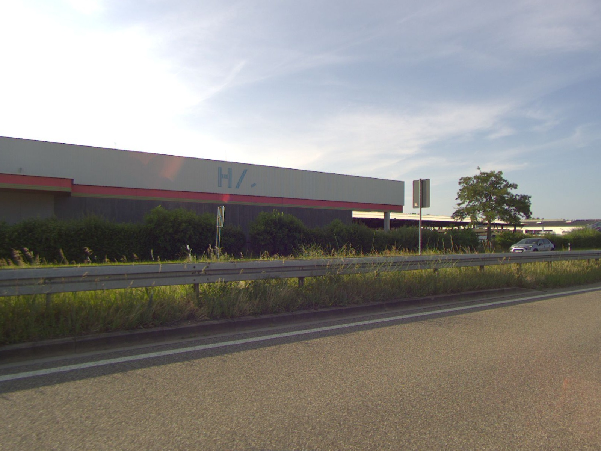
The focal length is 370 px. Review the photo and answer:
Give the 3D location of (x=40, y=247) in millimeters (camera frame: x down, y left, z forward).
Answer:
(1351, 16658, 22881)

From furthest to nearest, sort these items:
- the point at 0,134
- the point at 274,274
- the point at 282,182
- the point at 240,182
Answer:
the point at 282,182
the point at 240,182
the point at 0,134
the point at 274,274

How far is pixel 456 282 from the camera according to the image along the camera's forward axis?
8.55 metres

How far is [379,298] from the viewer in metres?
7.06

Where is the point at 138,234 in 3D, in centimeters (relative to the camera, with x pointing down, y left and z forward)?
(60, 1163, 2596)

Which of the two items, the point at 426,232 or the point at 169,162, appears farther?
the point at 426,232

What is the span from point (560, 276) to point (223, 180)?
33360 millimetres

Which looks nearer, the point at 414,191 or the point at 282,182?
the point at 414,191

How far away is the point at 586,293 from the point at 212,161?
3496cm

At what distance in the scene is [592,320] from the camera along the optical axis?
6534 mm

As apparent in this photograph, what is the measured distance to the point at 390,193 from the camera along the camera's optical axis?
53.6m

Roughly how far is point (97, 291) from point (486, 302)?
7167 mm

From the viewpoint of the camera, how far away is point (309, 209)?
151ft

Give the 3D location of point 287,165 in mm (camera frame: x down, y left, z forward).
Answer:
(-6848, 1579, 44288)

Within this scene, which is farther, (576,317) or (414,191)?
(414,191)

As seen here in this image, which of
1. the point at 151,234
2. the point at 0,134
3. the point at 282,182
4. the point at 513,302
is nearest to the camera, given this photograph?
the point at 513,302

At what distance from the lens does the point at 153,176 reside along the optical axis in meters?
35.8

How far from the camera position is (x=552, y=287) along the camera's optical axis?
997 cm

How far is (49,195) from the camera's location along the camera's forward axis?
31107 millimetres

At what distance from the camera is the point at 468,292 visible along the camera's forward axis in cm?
849

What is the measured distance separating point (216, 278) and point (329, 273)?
240 cm

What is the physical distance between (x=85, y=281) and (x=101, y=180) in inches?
1283

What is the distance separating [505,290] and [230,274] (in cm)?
691
